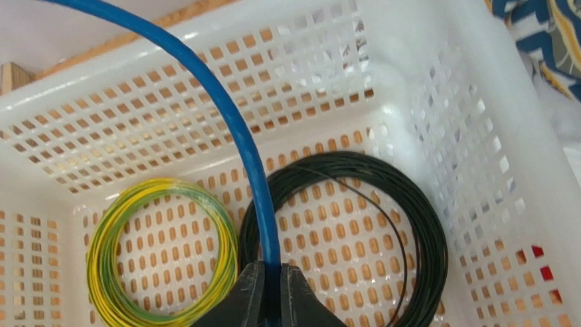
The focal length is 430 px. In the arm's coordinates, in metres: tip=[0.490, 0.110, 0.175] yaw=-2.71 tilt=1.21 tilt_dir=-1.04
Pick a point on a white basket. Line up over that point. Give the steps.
White basket: at (499, 219)
Spot straight below the gripper: (331, 318)
Gap right in the picture ≈ 0.095 m
Gap up in the picture ≈ 0.039 m
Picture right, in the arm's axes = (cos(yaw), sin(yaw)) = (cos(-2.71), sin(-2.71)) = (-0.908, -0.418)
Picture up, in the arm's axes = (-sin(yaw), cos(yaw)) = (0.418, -0.908)
Move = gap right × picture right + gap up × picture up = 0.095 × (-0.908, -0.418) + 0.039 × (0.418, -0.908) = (-0.070, -0.075) m
Target = tip + move = (0.490, 0.110) + (-0.070, -0.075) = (0.420, 0.035) m
Distance to move = √((-0.070)² + (-0.075)²) = 0.103 m
Lined up before moving (within 0.02 m)? 0.103 ≥ 0.02, so no
